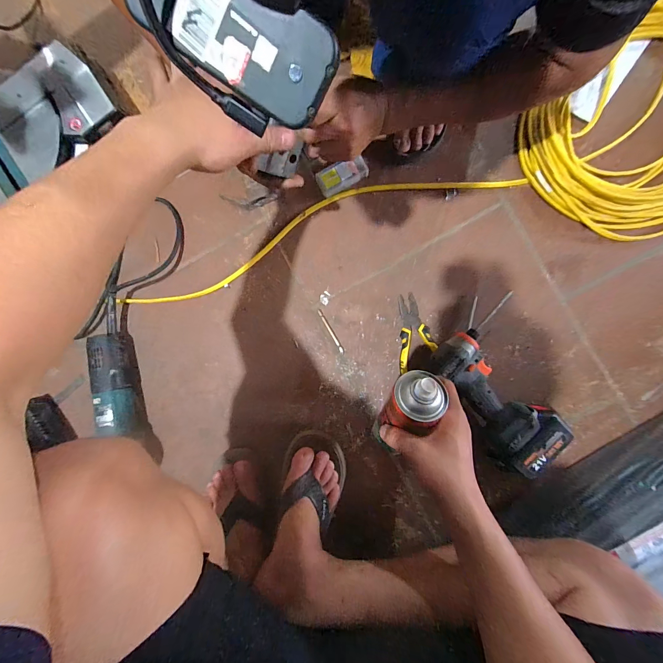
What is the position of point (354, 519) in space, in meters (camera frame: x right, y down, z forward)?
(0.043, 0.352, 0.583)

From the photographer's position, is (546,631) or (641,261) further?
(641,261)

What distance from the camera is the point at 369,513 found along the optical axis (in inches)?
23.00

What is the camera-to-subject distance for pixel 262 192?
59.5 centimetres

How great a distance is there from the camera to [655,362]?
0.55 metres

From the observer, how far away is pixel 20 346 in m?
0.20

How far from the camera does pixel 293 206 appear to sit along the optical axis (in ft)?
1.98

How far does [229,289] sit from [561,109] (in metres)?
0.67

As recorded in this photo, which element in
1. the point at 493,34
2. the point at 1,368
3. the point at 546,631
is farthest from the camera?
the point at 493,34

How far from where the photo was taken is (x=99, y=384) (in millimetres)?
571

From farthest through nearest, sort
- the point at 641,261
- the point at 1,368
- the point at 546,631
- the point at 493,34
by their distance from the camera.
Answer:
the point at 641,261 > the point at 493,34 > the point at 546,631 > the point at 1,368

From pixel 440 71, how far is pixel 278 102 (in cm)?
31.0

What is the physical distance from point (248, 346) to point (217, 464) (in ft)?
0.75

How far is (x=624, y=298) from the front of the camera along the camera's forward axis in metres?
0.56

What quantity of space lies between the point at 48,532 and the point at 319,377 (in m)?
0.44

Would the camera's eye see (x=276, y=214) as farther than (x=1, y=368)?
Yes

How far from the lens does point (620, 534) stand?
0.45m

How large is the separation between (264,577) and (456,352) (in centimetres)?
44.3

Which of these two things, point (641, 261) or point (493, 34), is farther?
point (641, 261)

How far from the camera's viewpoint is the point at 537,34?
1.076 feet

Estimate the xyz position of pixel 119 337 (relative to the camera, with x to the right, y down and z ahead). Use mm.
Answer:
(-415, 12, 608)

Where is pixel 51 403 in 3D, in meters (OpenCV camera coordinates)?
(-0.568, 0.146, 0.631)

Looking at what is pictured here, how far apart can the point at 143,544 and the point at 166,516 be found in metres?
0.03
